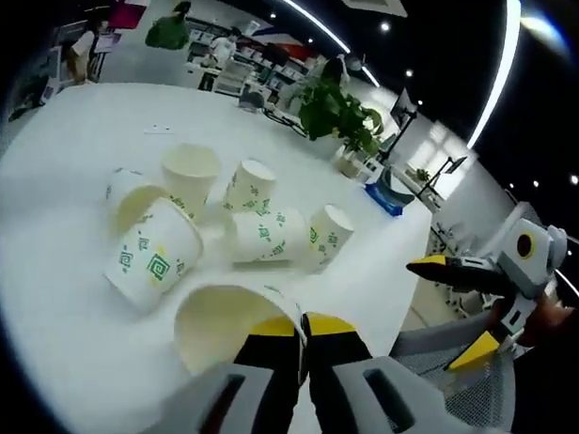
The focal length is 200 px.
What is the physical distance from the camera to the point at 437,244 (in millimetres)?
3533

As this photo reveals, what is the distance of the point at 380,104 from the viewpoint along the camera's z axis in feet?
15.056

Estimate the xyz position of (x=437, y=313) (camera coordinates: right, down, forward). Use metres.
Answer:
(1.985, 1.300, 1.892)

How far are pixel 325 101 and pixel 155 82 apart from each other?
2214 mm

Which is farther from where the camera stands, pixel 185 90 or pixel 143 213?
pixel 185 90

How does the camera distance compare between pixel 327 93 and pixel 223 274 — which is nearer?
pixel 223 274

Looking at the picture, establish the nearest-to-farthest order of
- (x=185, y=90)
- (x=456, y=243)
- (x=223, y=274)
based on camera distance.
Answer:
(x=223, y=274) < (x=185, y=90) < (x=456, y=243)

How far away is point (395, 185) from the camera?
4.225 ft

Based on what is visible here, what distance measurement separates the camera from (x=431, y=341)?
20.5cm

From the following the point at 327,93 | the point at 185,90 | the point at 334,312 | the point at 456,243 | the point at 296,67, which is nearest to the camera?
the point at 334,312

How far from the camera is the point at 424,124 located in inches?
156.73

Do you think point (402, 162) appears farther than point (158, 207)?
Yes

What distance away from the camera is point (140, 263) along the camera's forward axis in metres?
0.116

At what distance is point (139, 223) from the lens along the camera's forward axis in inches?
5.19

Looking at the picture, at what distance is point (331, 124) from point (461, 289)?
66.4cm

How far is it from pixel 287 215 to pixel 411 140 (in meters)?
5.537

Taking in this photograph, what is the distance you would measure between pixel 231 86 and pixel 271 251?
9.690 ft

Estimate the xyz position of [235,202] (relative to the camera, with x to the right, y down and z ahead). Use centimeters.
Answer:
(-7.0, -1.9, 25.0)

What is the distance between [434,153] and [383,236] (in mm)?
5192

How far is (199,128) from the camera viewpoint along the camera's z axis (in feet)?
1.511

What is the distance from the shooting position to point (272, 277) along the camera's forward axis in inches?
9.50

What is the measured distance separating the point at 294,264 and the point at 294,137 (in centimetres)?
67.9

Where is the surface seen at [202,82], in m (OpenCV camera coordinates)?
(-1.233, -1.875, 2.107)
